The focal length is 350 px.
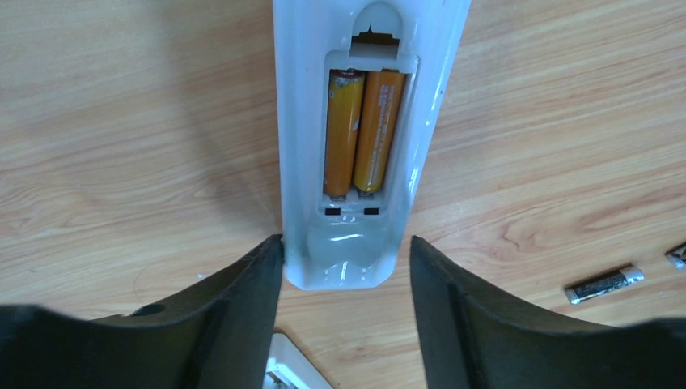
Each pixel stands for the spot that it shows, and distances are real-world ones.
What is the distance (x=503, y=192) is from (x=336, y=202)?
0.081 meters

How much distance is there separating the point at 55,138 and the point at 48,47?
31mm

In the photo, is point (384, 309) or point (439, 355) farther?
point (384, 309)

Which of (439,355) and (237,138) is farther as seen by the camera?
(237,138)

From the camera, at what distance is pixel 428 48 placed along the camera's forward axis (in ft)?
0.287

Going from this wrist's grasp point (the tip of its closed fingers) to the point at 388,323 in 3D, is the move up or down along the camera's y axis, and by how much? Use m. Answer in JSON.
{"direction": "down", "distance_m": 0.063}

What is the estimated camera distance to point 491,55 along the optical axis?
111mm

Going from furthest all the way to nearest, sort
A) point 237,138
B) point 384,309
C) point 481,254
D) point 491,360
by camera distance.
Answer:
point 384,309 → point 481,254 → point 237,138 → point 491,360

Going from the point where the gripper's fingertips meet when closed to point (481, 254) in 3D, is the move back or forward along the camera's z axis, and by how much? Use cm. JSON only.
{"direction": "forward", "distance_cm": 3.4}

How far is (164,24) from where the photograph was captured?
3.70 inches

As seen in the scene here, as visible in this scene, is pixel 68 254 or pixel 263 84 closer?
pixel 263 84

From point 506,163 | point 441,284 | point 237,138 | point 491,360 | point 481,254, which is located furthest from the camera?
point 481,254

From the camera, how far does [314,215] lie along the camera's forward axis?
120 millimetres

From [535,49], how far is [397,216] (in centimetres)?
7.0

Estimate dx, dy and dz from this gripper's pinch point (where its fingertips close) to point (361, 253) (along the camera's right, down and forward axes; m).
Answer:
(0.006, 0.004, -0.016)

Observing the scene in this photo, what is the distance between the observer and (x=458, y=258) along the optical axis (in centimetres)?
18.3

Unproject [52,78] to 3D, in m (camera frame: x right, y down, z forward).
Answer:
(-0.086, -0.035, 0.100)

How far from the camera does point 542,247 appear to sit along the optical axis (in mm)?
186

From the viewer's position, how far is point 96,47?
3.76 inches

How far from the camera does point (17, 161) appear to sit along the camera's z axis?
0.380 ft

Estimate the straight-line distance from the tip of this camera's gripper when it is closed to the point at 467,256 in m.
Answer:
0.073

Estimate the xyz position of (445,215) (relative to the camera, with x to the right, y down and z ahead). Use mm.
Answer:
(44, 8, 160)

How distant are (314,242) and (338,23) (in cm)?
7.4

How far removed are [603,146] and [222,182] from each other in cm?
15.4

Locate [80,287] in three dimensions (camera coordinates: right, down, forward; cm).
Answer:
(-12.7, 4.2, 16.3)

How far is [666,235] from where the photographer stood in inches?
7.62

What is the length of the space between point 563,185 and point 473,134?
0.191 ft
